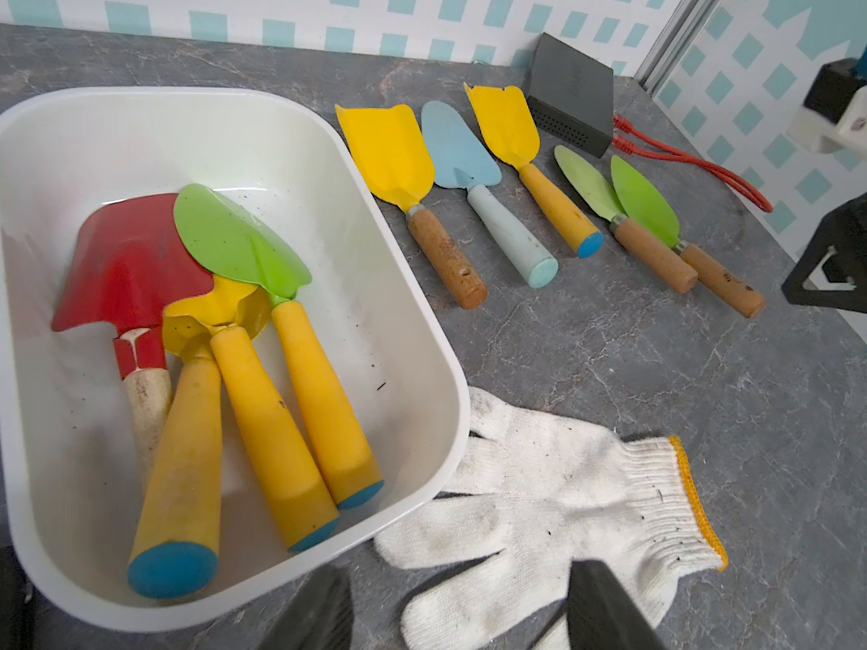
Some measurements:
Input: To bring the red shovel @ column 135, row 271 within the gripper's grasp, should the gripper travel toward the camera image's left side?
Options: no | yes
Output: yes
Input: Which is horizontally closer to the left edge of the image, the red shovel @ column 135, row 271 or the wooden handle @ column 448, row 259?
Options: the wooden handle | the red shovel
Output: the red shovel
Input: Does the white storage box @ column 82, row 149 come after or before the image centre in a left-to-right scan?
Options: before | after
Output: before
